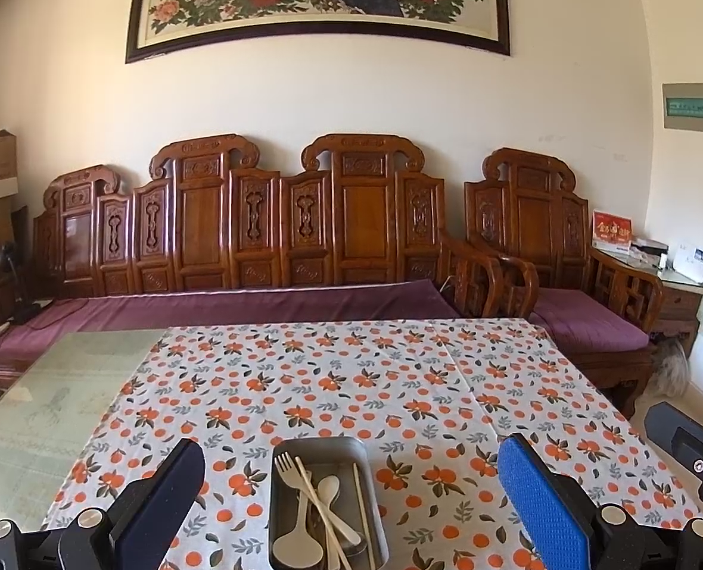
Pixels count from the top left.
Q1. Estimate how far the grey metal tin @ (326, 517) lies from the spot at (386, 83) in the physical scene. [millimeters] A rough figure will do. Tell me briefly.
A1. About 1616 mm apart.

Q2. depth from camera for the carved wooden sofa @ (264, 229)
[millimeters] A rough figure will do. Answer in a sentence.
A2. The carved wooden sofa @ (264, 229) sits about 1515 mm away.

Q3. Please report the distance between the lens and the orange-print tablecloth @ (472, 408). [millimeters] A rough figure will do. Tell me briefly.
A3. Estimated at 592 mm.

Q4. Length of the straight line joining the carved wooden sofa @ (264, 229) and the broad spoon @ (297, 545), in millimeters? A rough figure will do. Tell me briefly.
A4. 1339 mm or so.

Q5. From the camera, how far is the spot at (78, 290), in millimeters? A rough figure will do. Tell me briefly.
A5. 1470 mm from the camera.

Q6. Determine whether the table @ (54, 438) or the grey metal tin @ (326, 517) is closer to the camera. Answer in a sentence.
A6. The grey metal tin is in front.

